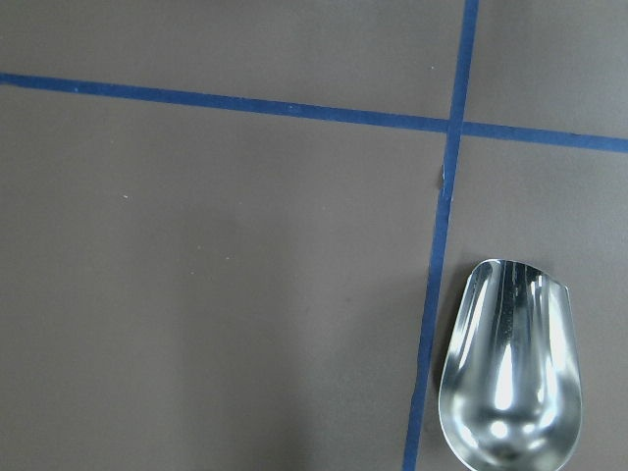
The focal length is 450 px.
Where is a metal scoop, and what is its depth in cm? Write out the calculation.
Pixel: (511, 394)
Opposite edges: (444, 365), (577, 365)
Size in the image = 577 - 444 = 133 px
Actual size: about 9.4 cm
Distance = focal length * actual size / size in the image = 450 * 9.4 / 133 = 31.8 cm
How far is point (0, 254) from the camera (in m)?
0.350
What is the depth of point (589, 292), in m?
0.336
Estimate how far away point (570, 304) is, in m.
0.336
